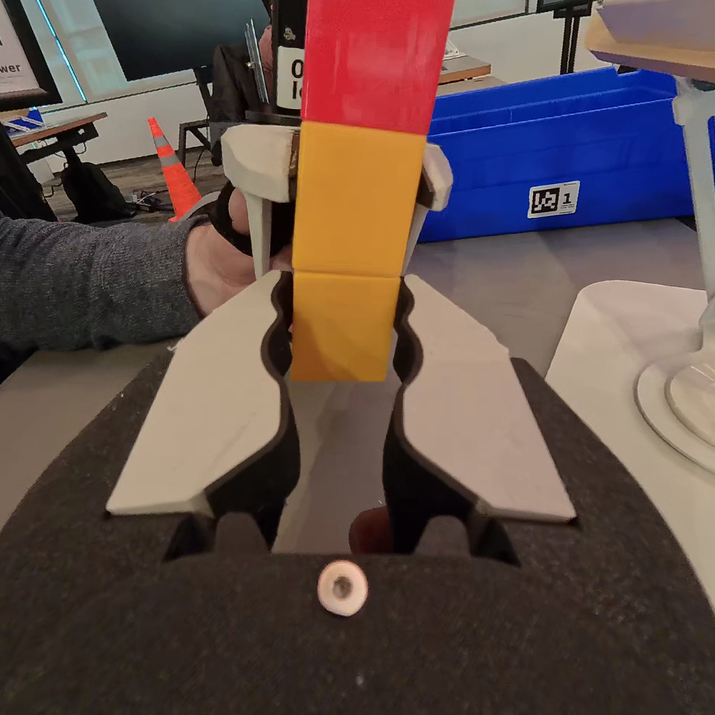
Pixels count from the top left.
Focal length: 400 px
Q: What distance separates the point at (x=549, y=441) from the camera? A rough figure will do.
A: About 3 inches
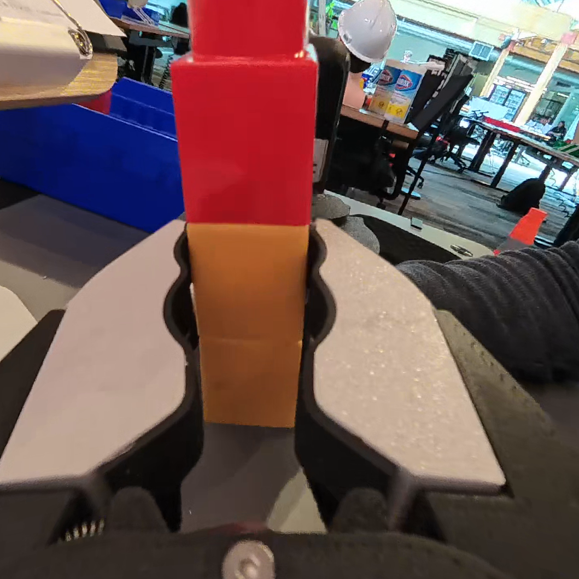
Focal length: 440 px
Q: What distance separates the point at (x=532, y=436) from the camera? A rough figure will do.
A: About 3 inches
